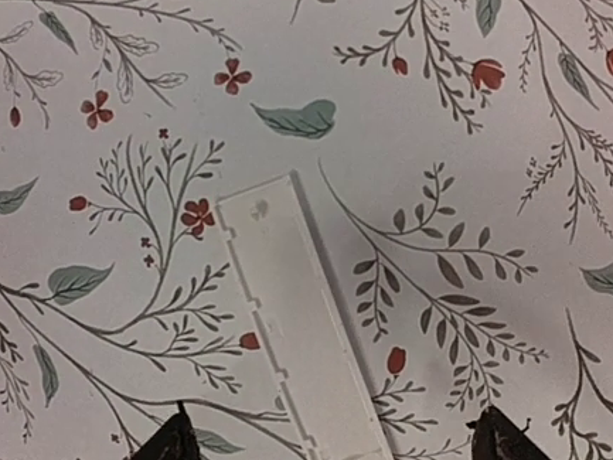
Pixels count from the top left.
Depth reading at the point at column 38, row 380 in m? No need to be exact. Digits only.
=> 0.18
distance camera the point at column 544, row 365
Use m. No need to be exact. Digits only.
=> 0.15
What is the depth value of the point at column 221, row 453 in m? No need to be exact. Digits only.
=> 0.17
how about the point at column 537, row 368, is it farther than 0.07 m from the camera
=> yes
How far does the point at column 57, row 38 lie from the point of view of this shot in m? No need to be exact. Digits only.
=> 0.17
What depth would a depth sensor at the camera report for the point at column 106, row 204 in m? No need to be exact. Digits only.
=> 0.17
